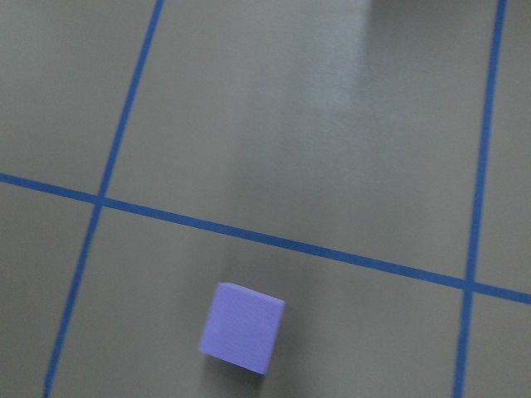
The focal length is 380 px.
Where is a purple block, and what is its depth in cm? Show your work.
Location: (244, 317)
Endpoints: (231, 363), (253, 290)
Span in pixels = sqrt((253 - 231)**2 + (363 - 290)**2) = 76 px
Real span ~ 6.3 cm
Depth = focal length * real span / span in pixels = 380 * 6.3 / 76 = 31.5 cm
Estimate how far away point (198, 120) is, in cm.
43.6
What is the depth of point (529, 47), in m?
0.43
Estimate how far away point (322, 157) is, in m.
0.42
